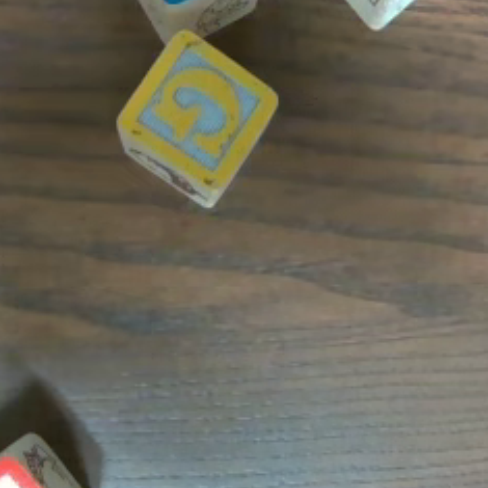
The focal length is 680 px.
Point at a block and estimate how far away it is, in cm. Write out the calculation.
Pixel: (198, 111)
Edges: (143, 83), (248, 154)
Size in the image = √((248 - 143)² + (154 - 83)²) = 127 px
Actual size ≈ 3.0 cm
Depth = focal length · actual size / size in the image = 680 · 3.0 / 127 = 16.1 cm
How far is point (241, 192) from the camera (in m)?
0.20
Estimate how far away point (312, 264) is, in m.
0.20
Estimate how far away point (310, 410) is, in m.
0.20
